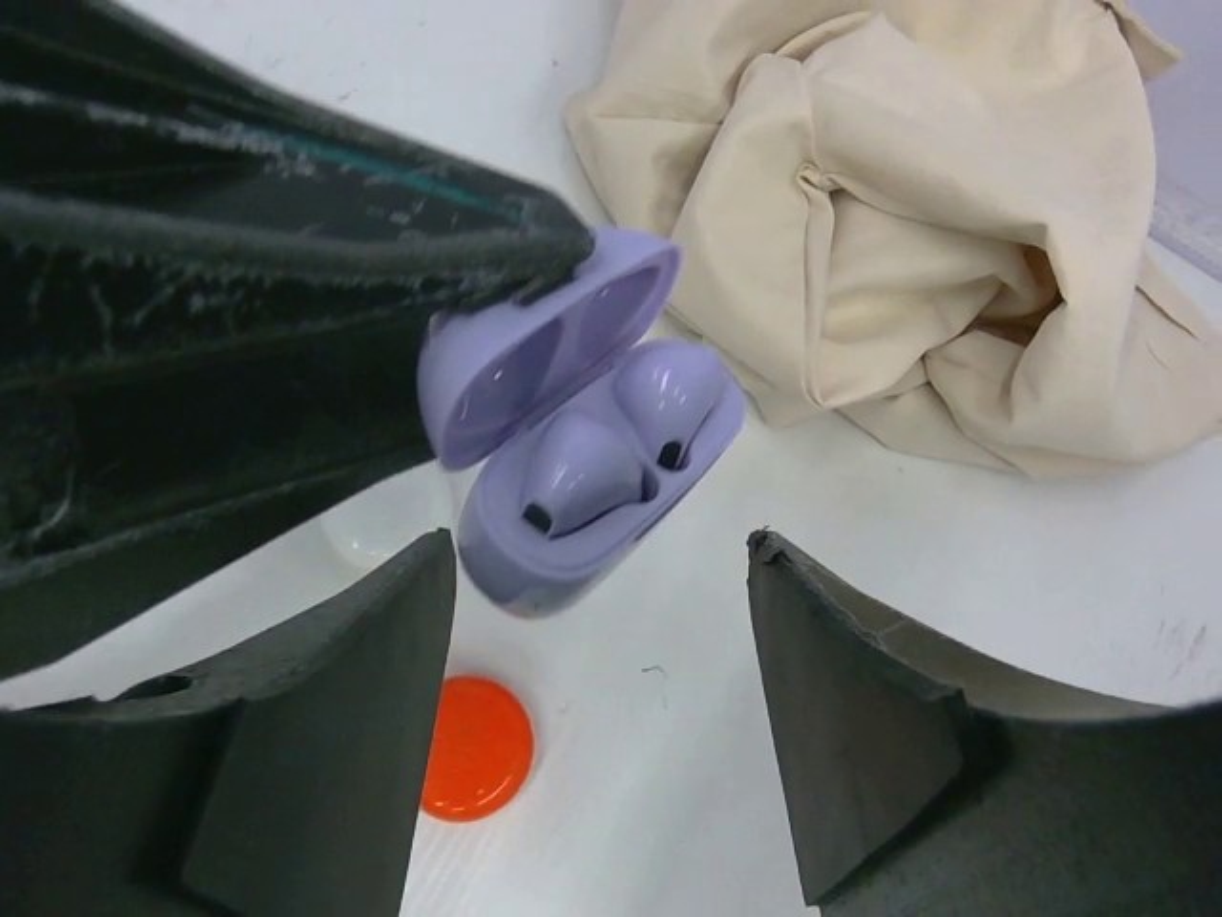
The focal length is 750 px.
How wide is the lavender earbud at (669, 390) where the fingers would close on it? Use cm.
1.3 cm
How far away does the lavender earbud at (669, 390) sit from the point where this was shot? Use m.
0.101 m
